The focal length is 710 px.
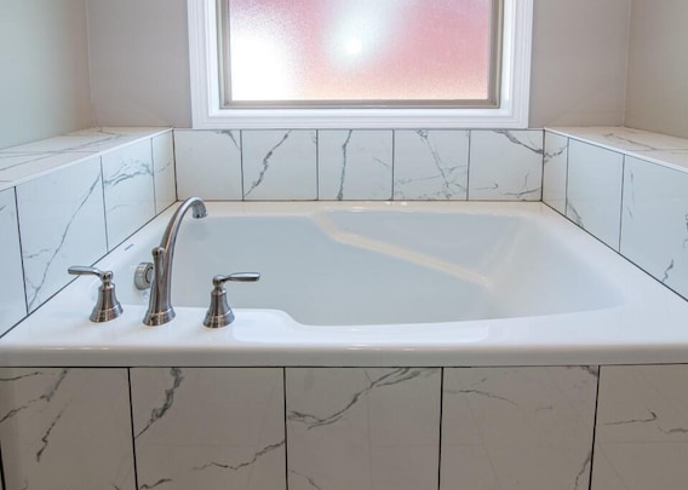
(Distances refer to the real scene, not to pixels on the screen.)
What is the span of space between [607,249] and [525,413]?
78cm

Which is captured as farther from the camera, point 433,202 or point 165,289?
point 433,202

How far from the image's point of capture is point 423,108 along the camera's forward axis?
108 inches

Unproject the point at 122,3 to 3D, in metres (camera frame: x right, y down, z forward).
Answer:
(-0.78, -0.86, 2.54)

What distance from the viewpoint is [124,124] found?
2612mm

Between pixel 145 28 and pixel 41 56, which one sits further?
pixel 145 28

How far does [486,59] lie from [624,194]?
1103 mm

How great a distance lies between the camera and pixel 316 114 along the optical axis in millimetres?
2651

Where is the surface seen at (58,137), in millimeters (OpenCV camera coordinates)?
(-893, -338, 2245)

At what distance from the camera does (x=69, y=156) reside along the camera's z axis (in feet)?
5.83

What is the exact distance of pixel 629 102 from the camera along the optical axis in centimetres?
256

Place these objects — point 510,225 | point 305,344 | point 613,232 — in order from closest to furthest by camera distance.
point 305,344
point 613,232
point 510,225

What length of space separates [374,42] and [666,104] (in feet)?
3.54

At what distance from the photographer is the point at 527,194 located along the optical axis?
258 cm

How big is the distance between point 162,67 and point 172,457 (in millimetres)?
1675

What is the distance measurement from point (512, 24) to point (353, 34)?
0.60 meters

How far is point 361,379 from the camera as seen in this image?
50.0 inches

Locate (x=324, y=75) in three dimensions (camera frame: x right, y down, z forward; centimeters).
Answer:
(-8, -66, 276)

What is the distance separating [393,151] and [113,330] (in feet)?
4.72

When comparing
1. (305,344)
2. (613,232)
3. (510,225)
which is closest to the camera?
(305,344)

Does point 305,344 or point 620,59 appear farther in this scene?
point 620,59

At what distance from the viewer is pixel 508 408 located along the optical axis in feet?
4.20

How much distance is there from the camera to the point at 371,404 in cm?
128
